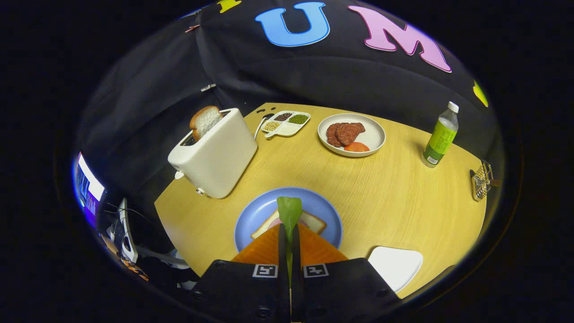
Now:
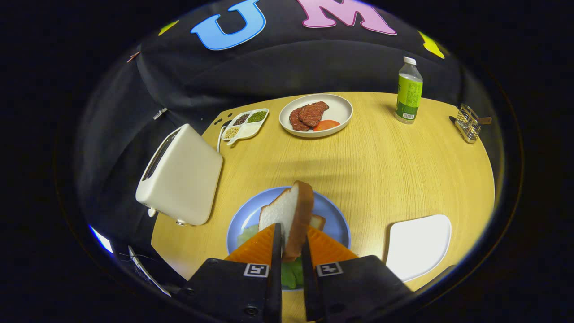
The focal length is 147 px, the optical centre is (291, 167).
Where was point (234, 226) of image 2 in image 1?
[249, 209]
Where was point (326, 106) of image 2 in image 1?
[363, 129]
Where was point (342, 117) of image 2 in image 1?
[373, 144]
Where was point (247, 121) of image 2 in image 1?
[288, 120]
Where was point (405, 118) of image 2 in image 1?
[429, 162]
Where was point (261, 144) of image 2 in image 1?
[295, 146]
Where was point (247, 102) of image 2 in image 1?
[291, 101]
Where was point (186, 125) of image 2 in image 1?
[236, 108]
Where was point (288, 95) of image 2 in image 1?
[331, 106]
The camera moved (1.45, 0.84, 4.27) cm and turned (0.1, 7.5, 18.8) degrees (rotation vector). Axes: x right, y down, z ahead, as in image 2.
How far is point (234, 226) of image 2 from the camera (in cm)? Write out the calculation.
Same point in image 1: (249, 209)
Lens distortion: too large to triangulate
Depth ≈ 22.3 cm
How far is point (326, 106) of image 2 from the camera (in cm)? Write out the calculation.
Same point in image 1: (363, 129)
Lens distortion: too large to triangulate
Depth ≈ 39.6 cm
